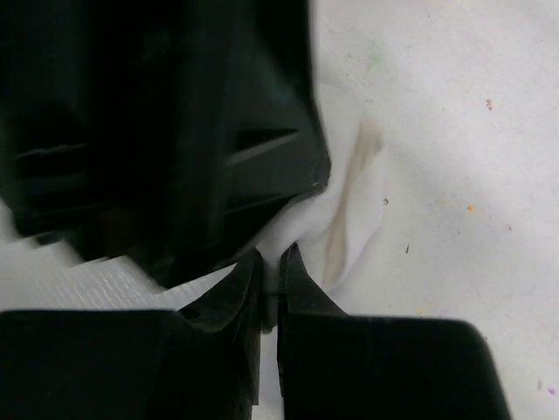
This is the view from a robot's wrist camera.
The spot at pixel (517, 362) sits 17 centimeters from the camera.
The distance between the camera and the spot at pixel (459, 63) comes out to 18 centimeters.
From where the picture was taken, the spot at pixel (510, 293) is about 17 centimeters away.
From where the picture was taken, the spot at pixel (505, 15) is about 18 centimeters away.
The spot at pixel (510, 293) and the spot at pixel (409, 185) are 7 centimeters apart.
